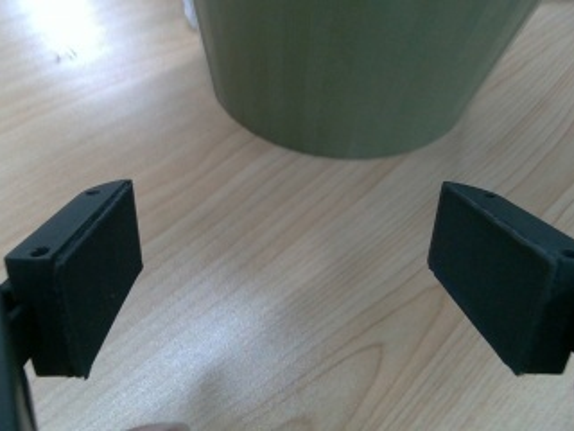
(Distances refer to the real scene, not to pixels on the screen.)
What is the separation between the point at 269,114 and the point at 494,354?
142 mm

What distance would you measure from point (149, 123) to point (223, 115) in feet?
0.138

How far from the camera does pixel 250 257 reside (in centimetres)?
17.2

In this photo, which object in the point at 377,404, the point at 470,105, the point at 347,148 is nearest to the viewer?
the point at 377,404

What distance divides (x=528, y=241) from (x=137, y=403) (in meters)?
0.132

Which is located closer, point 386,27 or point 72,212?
point 72,212

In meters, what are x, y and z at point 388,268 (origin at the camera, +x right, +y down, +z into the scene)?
(0.044, 0.023, 0.172)

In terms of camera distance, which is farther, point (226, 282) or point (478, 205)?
point (226, 282)

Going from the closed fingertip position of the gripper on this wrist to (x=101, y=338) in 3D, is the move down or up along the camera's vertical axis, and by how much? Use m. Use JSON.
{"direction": "down", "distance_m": 0.032}

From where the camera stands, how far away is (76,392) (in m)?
0.137

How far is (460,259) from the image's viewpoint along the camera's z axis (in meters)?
0.099

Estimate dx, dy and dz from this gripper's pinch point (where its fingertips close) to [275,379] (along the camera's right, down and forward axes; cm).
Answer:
(-0.3, 6.5, 3.6)

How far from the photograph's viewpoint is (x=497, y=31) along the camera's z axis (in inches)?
6.21

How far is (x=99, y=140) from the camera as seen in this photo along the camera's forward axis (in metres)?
0.207

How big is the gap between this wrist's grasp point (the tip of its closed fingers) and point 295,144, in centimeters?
10.2

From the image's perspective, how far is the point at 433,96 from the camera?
0.178 m

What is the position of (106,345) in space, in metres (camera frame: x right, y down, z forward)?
(-0.070, 0.051, 0.147)

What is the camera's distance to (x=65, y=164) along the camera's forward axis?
7.76 inches

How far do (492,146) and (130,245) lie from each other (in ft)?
0.646

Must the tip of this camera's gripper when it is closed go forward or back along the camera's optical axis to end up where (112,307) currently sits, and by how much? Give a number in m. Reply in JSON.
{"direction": "back", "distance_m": 0.019}

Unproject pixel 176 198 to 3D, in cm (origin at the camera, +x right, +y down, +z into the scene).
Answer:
(-5.4, -0.8, 18.8)

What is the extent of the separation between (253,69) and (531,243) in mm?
138

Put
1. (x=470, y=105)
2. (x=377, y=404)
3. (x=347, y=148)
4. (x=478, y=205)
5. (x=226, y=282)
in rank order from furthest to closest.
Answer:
(x=470, y=105) → (x=347, y=148) → (x=226, y=282) → (x=377, y=404) → (x=478, y=205)

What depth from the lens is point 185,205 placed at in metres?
0.186

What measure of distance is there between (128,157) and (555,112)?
0.244 meters

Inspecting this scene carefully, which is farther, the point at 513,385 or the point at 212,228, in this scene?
the point at 212,228

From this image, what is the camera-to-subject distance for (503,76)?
252mm
